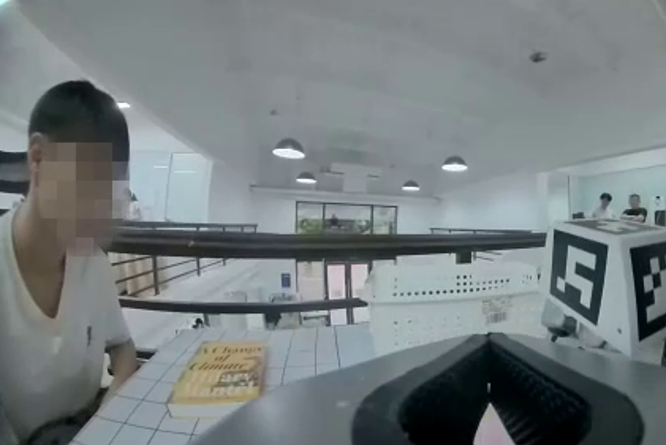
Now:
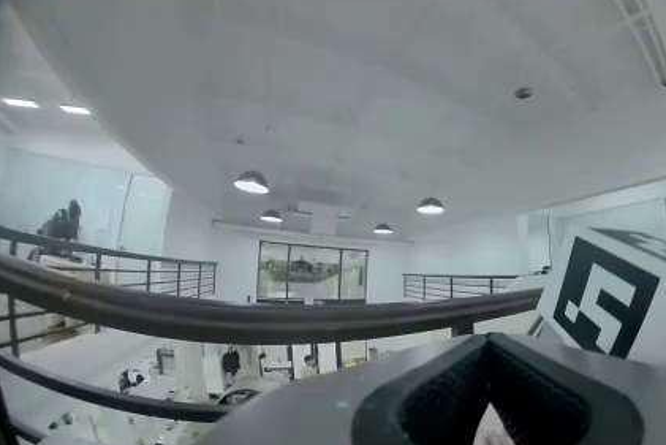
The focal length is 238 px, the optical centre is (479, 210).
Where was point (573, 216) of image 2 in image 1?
[593, 175]
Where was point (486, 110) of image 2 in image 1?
[506, 71]
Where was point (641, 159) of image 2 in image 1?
[658, 123]
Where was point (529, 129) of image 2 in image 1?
[549, 89]
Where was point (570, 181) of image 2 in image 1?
[588, 142]
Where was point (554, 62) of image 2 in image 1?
[571, 24]
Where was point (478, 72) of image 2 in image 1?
[496, 35]
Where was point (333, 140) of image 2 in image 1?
[360, 105]
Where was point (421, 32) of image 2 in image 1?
[438, 1]
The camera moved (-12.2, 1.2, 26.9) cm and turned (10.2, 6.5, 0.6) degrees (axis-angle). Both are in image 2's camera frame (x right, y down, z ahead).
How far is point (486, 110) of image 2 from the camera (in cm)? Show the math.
Same point in image 1: (506, 71)
Lens distortion: too large to triangulate
Estimated depth ≈ 370.5 cm
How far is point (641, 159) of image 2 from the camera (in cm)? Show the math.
Same point in image 1: (658, 123)
Lens distortion: too large to triangulate
Estimated depth ≈ 292.2 cm
